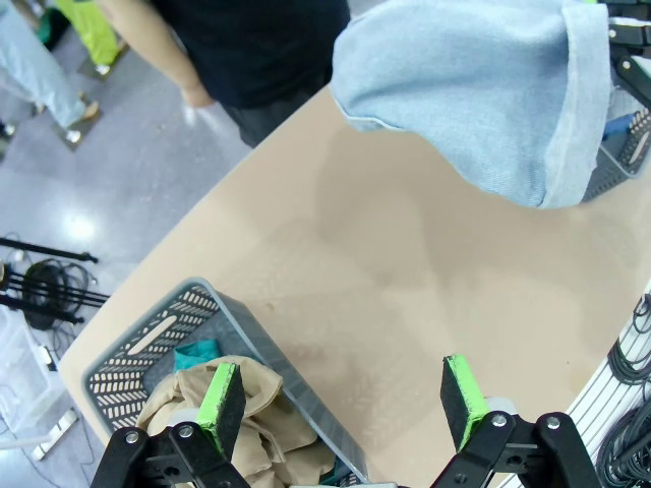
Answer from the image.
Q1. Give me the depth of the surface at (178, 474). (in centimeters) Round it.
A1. approx. 8 cm

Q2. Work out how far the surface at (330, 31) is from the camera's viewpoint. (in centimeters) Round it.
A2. approx. 59 cm

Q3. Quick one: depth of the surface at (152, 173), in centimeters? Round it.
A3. approx. 156 cm

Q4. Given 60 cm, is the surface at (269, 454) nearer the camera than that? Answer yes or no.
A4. yes

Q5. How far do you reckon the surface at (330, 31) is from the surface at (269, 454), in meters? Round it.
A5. approx. 0.65 m

